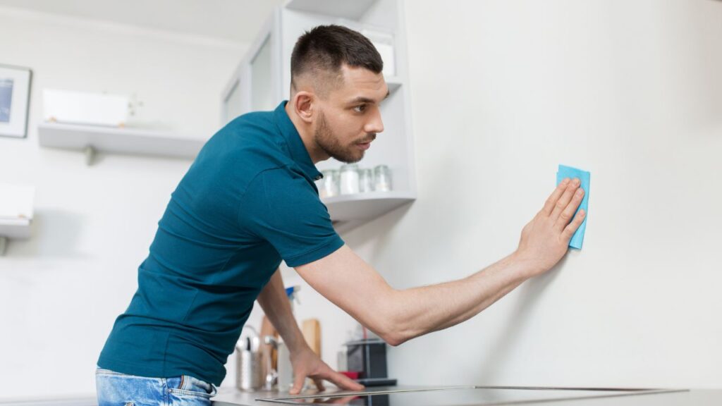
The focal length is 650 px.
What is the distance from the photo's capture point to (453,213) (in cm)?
158

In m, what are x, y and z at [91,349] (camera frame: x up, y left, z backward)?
(-0.59, 1.07, -2.60)

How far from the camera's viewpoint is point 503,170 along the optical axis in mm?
1394

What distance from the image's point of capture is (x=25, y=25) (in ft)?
9.14

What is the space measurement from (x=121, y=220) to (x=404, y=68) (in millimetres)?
1511

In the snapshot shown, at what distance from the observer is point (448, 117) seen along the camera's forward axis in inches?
64.6

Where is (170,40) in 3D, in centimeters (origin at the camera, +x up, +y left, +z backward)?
(75, 88, -301)

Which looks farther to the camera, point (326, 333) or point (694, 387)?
point (326, 333)

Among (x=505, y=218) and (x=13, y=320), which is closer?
(x=505, y=218)

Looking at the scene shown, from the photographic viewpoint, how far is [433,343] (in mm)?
1637

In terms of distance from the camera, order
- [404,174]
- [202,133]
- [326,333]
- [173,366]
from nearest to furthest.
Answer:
[173,366] < [404,174] < [326,333] < [202,133]

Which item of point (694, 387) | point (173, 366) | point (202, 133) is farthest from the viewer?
point (202, 133)

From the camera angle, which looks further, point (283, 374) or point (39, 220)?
point (39, 220)

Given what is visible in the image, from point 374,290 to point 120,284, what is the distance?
1921 millimetres

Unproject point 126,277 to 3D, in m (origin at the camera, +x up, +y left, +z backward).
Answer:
(-0.31, 0.97, -2.71)

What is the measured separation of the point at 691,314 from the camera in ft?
3.13

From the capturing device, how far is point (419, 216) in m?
1.74

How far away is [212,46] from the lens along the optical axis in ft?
10.1

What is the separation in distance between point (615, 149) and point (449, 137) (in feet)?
1.85

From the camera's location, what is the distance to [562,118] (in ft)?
4.07

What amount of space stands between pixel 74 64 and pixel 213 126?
0.64 m

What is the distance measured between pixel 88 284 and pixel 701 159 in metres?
2.37

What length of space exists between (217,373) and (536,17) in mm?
956
